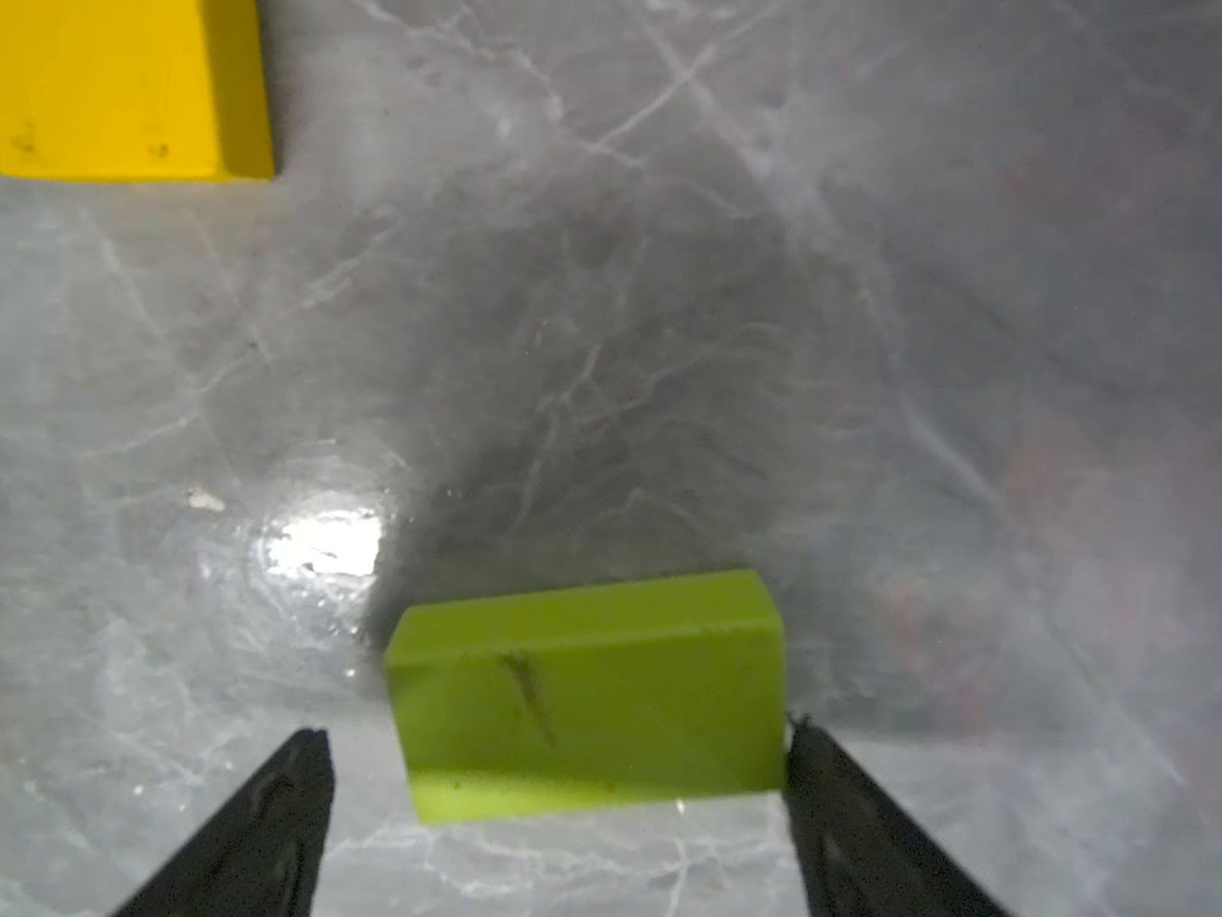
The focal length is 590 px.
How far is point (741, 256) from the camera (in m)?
0.086
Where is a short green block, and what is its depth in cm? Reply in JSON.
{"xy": [598, 696], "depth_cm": 8.8}
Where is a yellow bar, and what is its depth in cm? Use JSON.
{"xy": [108, 8], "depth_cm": 6.8}
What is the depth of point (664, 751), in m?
0.089
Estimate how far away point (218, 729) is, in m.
0.110
